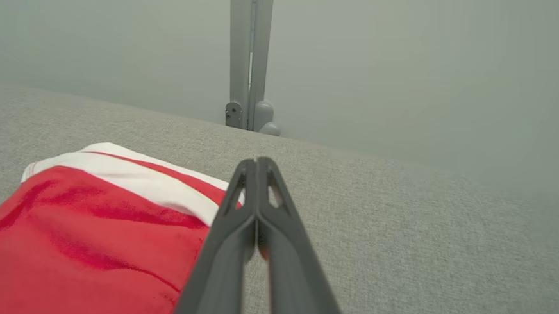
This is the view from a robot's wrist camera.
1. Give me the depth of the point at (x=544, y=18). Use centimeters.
approximately 44.0 cm
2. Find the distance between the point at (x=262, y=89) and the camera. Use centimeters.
approximately 58.3 cm
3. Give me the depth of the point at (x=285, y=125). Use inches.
approximately 24.7 in
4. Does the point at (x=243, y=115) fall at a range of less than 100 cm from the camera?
yes
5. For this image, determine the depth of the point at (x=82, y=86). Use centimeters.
approximately 65.7 cm
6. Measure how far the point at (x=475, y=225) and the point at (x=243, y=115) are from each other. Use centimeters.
approximately 45.8 cm
